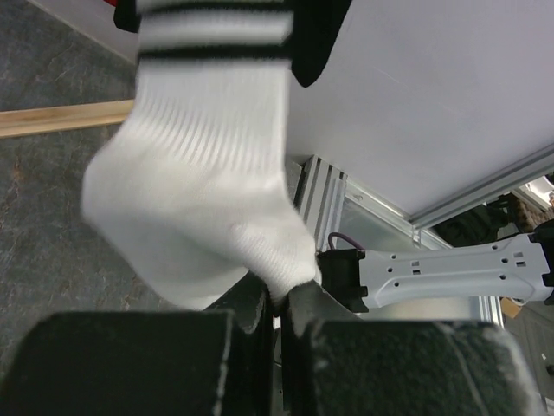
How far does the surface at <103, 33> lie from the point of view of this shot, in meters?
Estimated at 0.560m.
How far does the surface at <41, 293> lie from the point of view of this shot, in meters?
Estimated at 0.374m.
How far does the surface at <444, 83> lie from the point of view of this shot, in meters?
Estimated at 0.523m.
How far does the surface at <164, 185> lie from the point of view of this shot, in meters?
Estimated at 0.114m.
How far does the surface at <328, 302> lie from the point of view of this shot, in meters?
Estimated at 0.084m.
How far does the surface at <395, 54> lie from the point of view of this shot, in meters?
Estimated at 0.506m.
